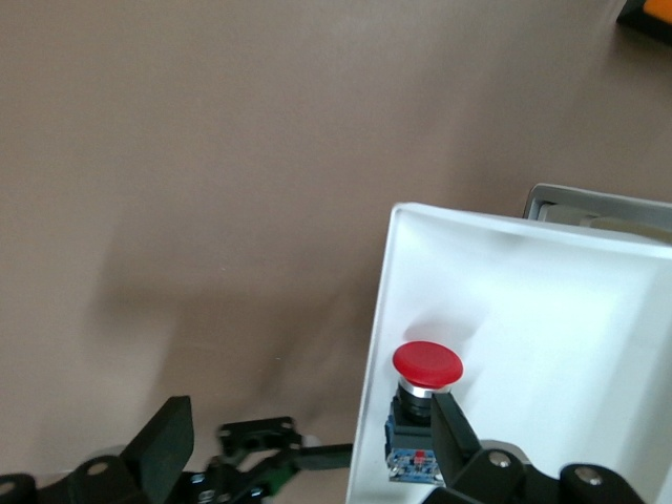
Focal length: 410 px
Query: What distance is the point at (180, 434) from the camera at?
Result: 0.138 m from the camera.
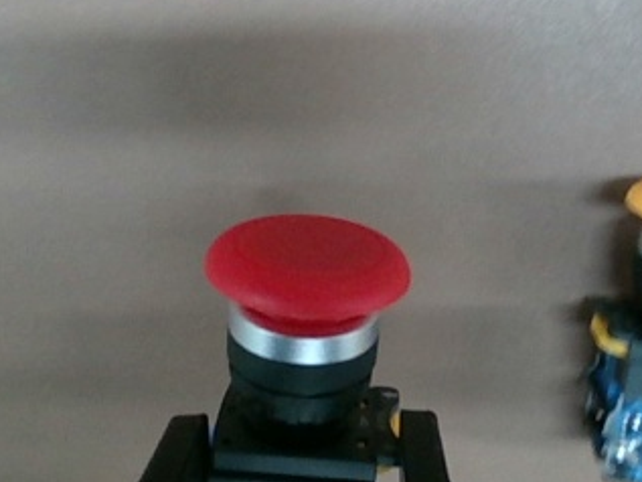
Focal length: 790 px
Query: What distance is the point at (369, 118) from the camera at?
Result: 0.210 m from the camera.
